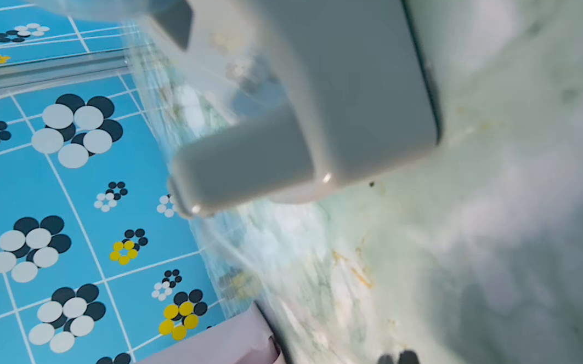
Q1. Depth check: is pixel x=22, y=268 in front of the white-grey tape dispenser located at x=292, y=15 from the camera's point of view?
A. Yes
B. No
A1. B.

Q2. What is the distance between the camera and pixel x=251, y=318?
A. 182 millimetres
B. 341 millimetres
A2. B.

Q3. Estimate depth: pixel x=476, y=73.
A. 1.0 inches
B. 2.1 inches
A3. B.

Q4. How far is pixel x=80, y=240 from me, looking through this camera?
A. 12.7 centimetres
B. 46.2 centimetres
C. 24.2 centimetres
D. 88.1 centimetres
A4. D.

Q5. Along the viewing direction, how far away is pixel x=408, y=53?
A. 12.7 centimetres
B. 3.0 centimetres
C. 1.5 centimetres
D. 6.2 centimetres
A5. D.

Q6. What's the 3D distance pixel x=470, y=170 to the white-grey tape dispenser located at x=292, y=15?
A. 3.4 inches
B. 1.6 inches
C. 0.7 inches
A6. B.

